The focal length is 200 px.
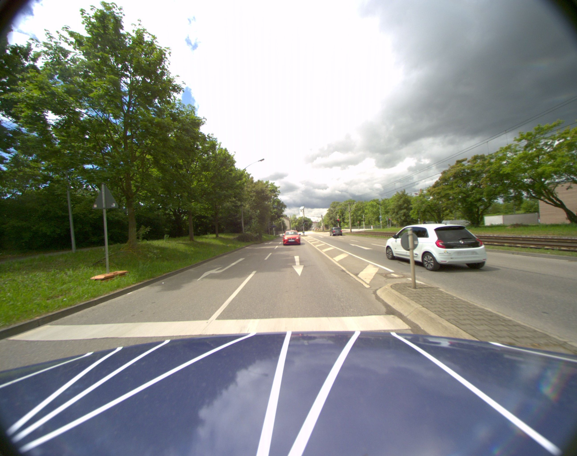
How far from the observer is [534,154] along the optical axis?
15917 mm

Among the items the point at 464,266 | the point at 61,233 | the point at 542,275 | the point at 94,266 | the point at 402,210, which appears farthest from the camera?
the point at 402,210

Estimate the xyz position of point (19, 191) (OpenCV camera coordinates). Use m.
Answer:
(-20.56, -2.94, 15.44)

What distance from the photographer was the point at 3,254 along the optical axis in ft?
34.5

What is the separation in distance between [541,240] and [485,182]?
7971mm

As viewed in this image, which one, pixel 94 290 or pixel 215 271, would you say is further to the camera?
pixel 215 271

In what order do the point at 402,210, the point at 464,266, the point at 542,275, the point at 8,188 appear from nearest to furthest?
the point at 464,266
the point at 542,275
the point at 8,188
the point at 402,210

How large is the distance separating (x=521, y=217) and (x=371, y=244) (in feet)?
115

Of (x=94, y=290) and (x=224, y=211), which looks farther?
(x=224, y=211)

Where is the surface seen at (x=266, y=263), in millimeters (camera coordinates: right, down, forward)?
(-1165, 1665, 10295)

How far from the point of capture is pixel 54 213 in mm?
11781

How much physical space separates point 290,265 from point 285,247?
29.6ft

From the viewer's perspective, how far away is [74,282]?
5963 mm

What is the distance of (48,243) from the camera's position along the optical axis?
40.4 ft

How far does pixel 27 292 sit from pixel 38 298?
88 cm

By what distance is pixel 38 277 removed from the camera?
6.33 meters

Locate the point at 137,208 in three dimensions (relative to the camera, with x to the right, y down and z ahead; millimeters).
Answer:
(-6825, -960, 9084)

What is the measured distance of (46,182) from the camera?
14.6 metres

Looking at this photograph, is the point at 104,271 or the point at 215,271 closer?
the point at 104,271

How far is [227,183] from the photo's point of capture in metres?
15.5

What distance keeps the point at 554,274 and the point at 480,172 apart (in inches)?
896

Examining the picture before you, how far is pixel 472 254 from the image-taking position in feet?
17.9

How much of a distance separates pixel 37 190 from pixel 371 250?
78.4 ft
